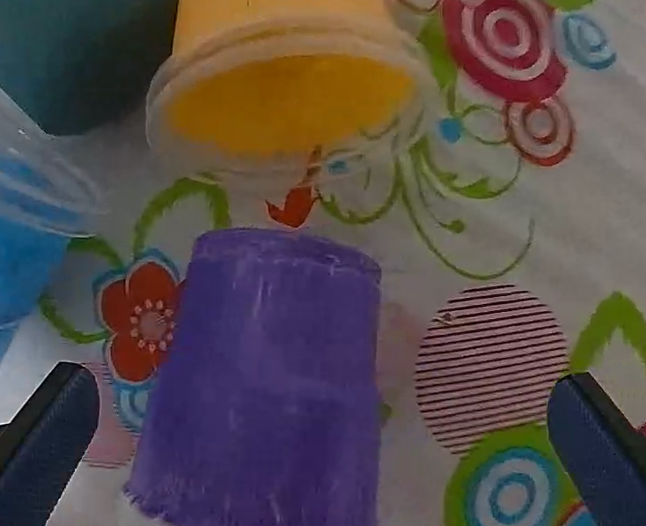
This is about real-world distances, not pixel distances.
The distance of the point at (400, 477) from the point at (638, 311) is about four inches.
In camera coordinates, the point at (485, 395) has a depth of seven inches.
The scene depth at the point at (59, 312) is seven inches.
Along the camera's viewing axis, the point at (204, 134) is six inches out.
The estimated depth of the point at (400, 477) from the camera is seven inches.
The camera sees the point at (638, 311) at a depth of seven inches.
Measured point to point, the point at (102, 143) and the point at (420, 388) are five inches apart.
